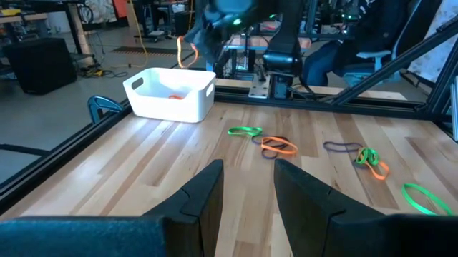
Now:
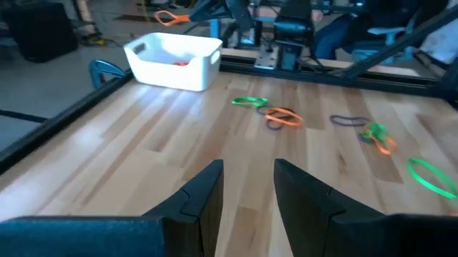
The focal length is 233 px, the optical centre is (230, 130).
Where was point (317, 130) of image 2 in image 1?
[311, 158]
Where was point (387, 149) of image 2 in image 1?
[381, 174]
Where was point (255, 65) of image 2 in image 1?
[248, 95]
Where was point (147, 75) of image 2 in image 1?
[144, 109]
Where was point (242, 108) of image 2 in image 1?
[237, 138]
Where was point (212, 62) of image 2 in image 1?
[207, 94]
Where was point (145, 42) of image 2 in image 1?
[143, 77]
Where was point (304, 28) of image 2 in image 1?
[291, 60]
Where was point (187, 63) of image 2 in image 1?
[183, 97]
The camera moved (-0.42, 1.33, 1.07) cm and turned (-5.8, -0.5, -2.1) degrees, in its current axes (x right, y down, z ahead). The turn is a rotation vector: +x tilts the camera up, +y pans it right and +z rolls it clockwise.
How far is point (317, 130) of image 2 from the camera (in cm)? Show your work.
In image 1: (311, 158)
Lens distortion: small
With the camera's turn undone = (311, 158) rotated by (5.8, 0.5, 2.1) degrees = (312, 137)
Parallax in y = 137 - 130 = 7 px, too small to triangulate
Depth by eye ≈ 41.5 cm
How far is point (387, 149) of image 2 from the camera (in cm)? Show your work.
In image 1: (381, 174)
Lens distortion: small
With the camera's turn undone = (381, 174) rotated by (5.8, 0.5, 2.1) degrees = (380, 156)
Parallax in x = 380 - 387 = -7 px, too small to triangulate
Depth by eye ≈ 37.6 cm
